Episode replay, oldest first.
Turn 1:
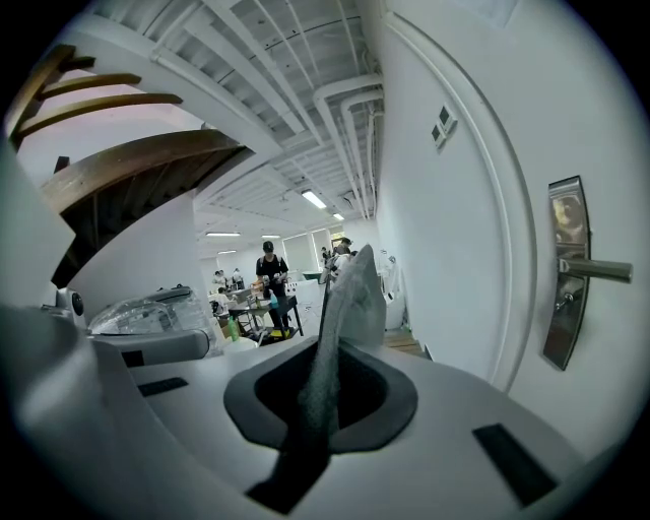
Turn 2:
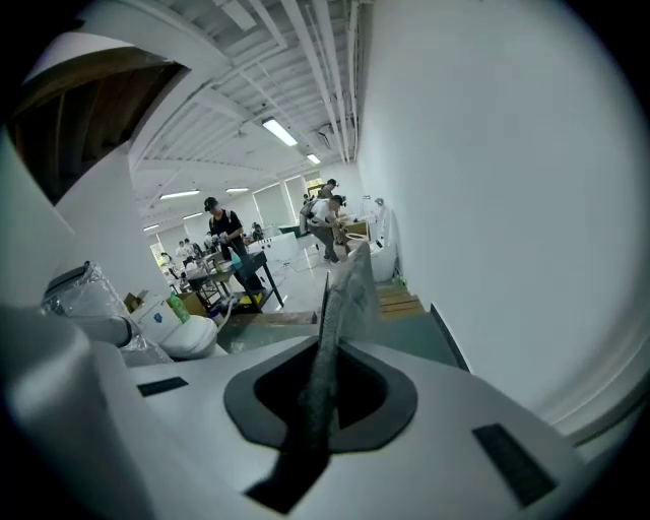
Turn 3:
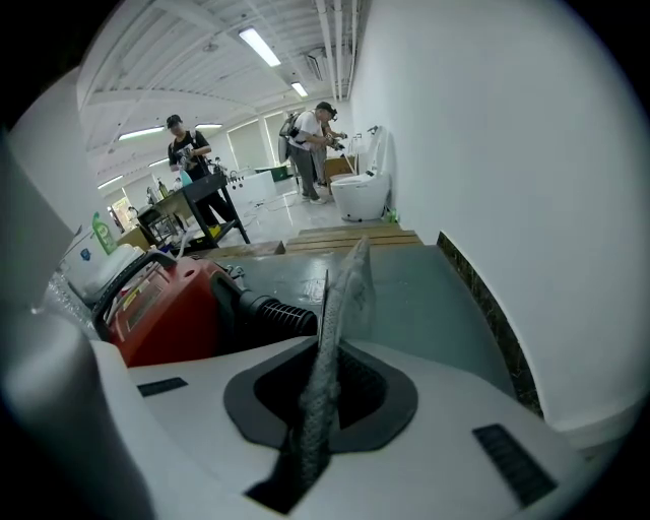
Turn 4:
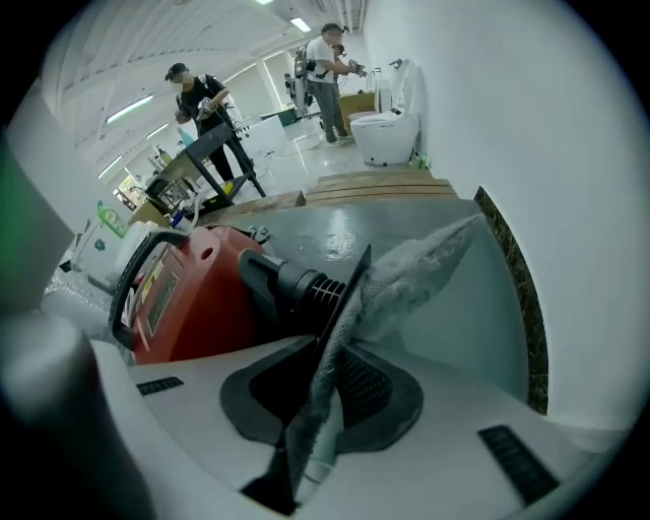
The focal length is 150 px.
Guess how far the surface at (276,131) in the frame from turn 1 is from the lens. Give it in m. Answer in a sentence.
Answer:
Measured from the camera, the surface at (276,131) in the frame from turn 1 is 1.38 meters away.
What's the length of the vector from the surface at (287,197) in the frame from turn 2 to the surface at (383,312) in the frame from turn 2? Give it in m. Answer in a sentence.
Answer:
Taking depth into account, the surface at (287,197) in the frame from turn 2 and the surface at (383,312) in the frame from turn 2 are 4.34 meters apart.
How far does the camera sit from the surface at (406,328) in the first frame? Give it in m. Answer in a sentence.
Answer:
Along the camera's viewing axis, the surface at (406,328) in the first frame is 2.00 meters out.
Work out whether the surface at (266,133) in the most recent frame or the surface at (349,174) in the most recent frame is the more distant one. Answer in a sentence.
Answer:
Between the surface at (349,174) in the most recent frame and the surface at (266,133) in the most recent frame, the one that lies farther from the camera is the surface at (266,133) in the most recent frame.
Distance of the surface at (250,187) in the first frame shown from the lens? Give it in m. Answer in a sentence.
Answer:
The surface at (250,187) in the first frame shown appears at a camera distance of 2.52 meters.
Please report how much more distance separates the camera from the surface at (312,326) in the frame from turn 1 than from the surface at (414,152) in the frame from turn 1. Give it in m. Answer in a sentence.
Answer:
The difference in camera distance, the surface at (312,326) in the frame from turn 1 minus the surface at (414,152) in the frame from turn 1, is 2.18 meters.
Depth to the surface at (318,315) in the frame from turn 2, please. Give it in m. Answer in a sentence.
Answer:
The depth of the surface at (318,315) in the frame from turn 2 is 1.46 meters.
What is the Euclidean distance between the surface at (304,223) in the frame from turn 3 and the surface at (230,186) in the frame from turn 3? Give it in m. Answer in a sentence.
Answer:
The segment joining the surface at (304,223) in the frame from turn 3 and the surface at (230,186) in the frame from turn 3 has a length of 2.84 meters.
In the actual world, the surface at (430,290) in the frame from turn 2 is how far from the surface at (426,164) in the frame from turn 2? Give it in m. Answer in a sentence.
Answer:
The 3D distance between the surface at (430,290) in the frame from turn 2 and the surface at (426,164) in the frame from turn 2 comes to 0.87 meters.
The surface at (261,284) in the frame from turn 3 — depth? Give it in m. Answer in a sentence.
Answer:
The surface at (261,284) in the frame from turn 3 has a depth from the camera of 0.69 meters.
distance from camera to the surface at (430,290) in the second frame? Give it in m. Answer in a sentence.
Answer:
The camera is separated from the surface at (430,290) in the second frame by 1.01 meters.
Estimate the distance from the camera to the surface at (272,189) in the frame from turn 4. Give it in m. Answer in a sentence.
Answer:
As far as I can tell, the surface at (272,189) in the frame from turn 4 is 1.65 meters from the camera.
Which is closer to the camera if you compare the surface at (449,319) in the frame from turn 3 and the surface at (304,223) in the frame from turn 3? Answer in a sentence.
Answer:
Between the surface at (304,223) in the frame from turn 3 and the surface at (449,319) in the frame from turn 3, the nearer to the camera turns out to be the surface at (449,319) in the frame from turn 3.
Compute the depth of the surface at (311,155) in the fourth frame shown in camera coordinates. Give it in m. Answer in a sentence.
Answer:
From where the picture was taken, the surface at (311,155) in the fourth frame shown is about 1.95 meters away.
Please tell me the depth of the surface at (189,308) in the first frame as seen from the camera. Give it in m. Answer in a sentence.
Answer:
The surface at (189,308) in the first frame appears at a camera distance of 0.68 meters.
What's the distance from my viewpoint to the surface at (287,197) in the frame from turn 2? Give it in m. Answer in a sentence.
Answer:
The distance between the lens and the surface at (287,197) in the frame from turn 2 is 4.47 meters.
